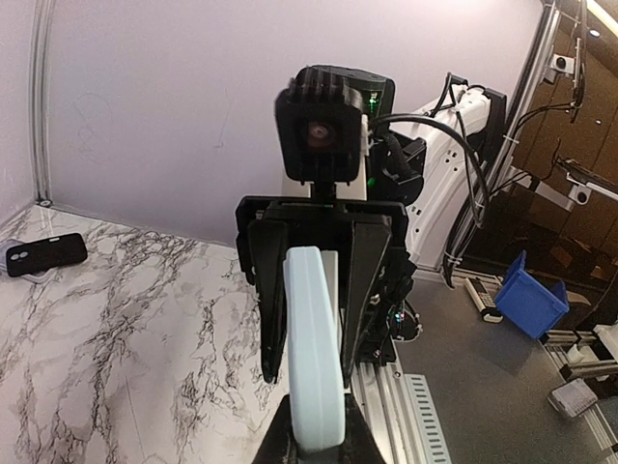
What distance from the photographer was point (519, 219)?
2709 millimetres

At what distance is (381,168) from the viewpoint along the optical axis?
0.272m

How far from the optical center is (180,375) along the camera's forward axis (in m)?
0.362

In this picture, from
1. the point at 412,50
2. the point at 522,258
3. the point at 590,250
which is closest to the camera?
the point at 412,50

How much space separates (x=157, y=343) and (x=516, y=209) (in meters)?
3.112

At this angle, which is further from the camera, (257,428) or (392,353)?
(392,353)

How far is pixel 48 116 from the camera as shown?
0.530 meters

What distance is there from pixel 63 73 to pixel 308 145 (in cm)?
70.9

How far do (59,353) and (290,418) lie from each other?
41.7 centimetres

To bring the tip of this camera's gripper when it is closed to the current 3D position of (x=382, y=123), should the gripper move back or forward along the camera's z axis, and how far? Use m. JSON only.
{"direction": "forward", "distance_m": 0.158}

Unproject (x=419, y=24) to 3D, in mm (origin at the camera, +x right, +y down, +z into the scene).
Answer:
(194, -397, 497)

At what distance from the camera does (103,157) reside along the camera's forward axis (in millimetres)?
594

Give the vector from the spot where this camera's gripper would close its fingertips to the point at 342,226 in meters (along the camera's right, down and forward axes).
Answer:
(0.014, -0.059, 0.081)

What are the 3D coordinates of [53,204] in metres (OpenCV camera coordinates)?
(-0.629, -0.081, 0.607)

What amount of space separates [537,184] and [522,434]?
1.705ft

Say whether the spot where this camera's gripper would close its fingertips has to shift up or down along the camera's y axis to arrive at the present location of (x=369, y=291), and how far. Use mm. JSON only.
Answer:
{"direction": "up", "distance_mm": 28}

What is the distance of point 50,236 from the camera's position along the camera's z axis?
19.14 inches

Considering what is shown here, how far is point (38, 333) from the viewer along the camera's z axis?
12.71 inches

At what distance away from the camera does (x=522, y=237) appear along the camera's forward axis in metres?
2.804

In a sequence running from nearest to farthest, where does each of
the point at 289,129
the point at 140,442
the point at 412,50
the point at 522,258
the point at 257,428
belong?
the point at 289,129, the point at 140,442, the point at 257,428, the point at 412,50, the point at 522,258

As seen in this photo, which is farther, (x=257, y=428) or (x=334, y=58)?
(x=334, y=58)

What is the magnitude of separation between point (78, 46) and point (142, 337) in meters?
0.592

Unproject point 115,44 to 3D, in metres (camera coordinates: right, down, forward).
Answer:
(-0.394, -0.381, 0.482)

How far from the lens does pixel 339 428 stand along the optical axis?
0.203 feet

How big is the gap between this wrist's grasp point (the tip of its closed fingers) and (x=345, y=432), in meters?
0.025

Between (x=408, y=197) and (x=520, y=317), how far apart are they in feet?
1.788

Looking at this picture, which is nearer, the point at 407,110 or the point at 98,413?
the point at 98,413
